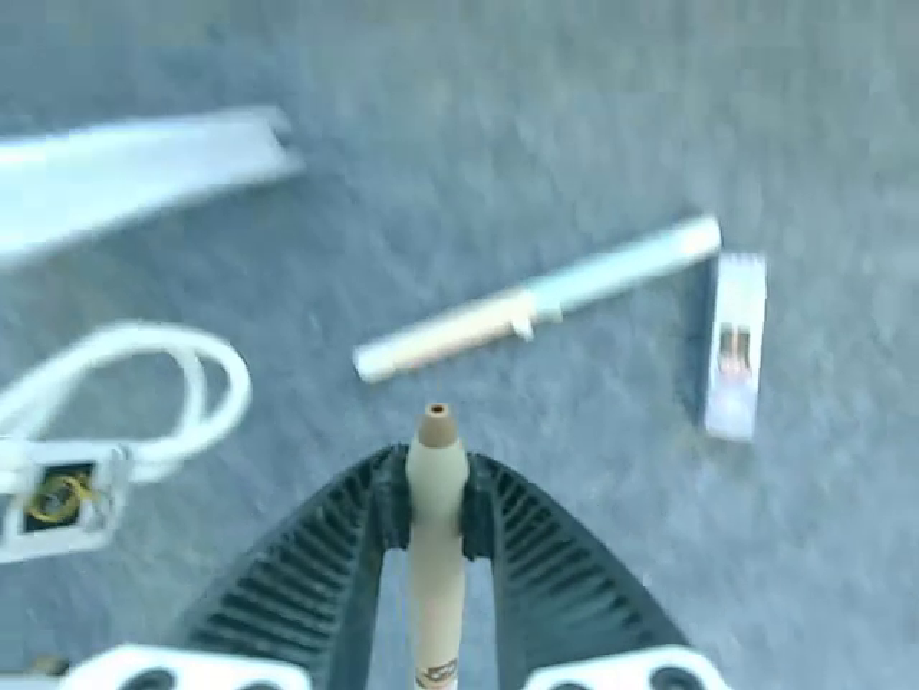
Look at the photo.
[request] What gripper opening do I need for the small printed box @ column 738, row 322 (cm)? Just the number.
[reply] 1.6
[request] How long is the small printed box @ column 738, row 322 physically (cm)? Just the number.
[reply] 6.4
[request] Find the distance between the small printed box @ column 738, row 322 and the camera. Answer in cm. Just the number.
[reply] 22.2
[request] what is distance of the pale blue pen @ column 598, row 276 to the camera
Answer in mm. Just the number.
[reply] 237
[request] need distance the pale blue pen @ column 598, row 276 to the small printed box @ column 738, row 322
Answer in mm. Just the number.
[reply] 51
